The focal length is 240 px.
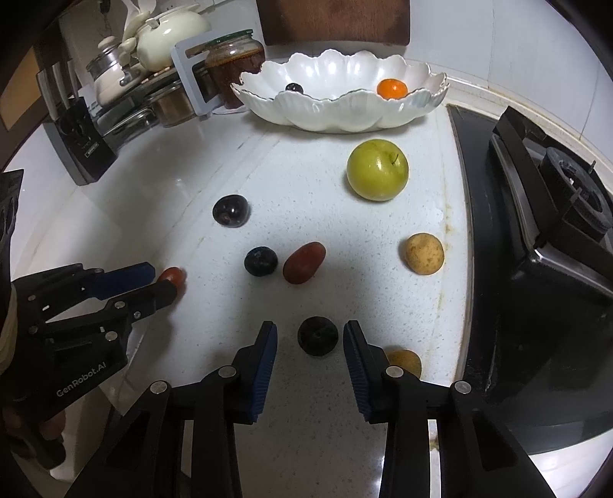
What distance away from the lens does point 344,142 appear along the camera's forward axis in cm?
23.3

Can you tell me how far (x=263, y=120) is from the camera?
11.54 inches

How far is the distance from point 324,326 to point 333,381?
0.032 meters

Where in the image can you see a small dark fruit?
(294, 88)

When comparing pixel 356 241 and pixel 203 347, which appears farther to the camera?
pixel 356 241

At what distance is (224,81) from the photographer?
0.285m

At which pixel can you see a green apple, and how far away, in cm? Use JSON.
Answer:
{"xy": [377, 169], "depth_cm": 15.0}

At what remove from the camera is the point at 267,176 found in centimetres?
21.8

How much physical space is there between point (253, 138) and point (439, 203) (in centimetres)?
23.1

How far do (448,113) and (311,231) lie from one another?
31.0cm

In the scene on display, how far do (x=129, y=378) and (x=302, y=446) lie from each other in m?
0.143

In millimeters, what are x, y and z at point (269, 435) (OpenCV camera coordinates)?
(-23, 98, 108)

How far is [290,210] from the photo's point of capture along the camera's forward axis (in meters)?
0.189

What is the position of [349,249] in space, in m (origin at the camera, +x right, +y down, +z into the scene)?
(0.027, -0.010, 0.163)

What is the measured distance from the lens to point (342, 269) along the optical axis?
0.156 m

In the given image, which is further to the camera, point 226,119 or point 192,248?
point 226,119

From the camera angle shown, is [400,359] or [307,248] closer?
[400,359]

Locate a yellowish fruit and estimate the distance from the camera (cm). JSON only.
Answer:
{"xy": [406, 360], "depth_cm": 10.5}

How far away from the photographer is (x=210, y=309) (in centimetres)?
15.3

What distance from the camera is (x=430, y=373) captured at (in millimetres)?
113

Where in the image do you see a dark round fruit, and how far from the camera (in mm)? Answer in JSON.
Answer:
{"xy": [318, 336], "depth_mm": 123}
